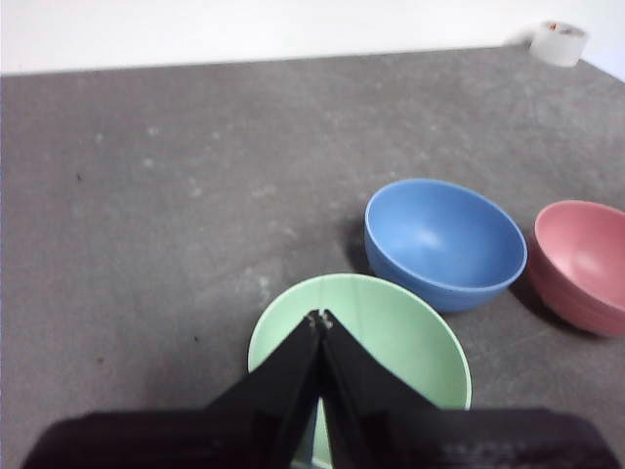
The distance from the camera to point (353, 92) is 0.757 m.
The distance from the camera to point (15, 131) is 0.565 m.
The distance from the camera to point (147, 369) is 0.357 m.
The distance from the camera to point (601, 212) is 0.487 m.
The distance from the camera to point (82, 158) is 0.540 m.
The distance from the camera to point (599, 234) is 0.494 m.
